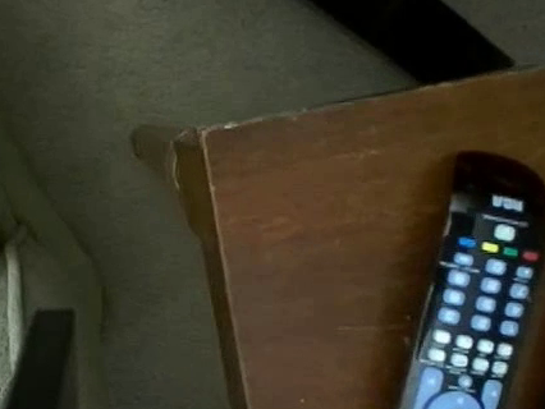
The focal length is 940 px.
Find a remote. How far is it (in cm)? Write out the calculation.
Pixel: (499, 221)
Edges: (415, 344), (514, 367)
Size in the image = sqrt((514 - 415)^2 + (367 - 344)^2) = 102 px
Actual size: about 4.5 cm
Distance = focal length * actual size / size in the image = 940 * 4.5 / 102 = 41.5 cm
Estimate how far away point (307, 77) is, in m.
1.027
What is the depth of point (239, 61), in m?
1.018
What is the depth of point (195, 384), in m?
1.065
